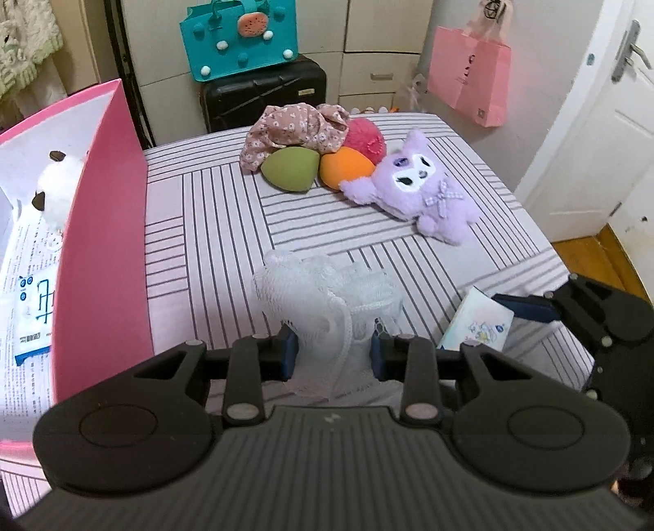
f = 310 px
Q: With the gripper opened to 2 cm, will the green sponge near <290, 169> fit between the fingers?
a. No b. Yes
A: a
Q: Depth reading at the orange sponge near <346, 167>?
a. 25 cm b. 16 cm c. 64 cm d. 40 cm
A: a
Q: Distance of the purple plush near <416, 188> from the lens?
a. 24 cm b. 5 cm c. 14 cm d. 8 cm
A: a
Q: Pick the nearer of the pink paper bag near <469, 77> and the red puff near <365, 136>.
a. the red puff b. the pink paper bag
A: a
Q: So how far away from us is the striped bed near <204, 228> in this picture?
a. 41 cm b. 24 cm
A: b
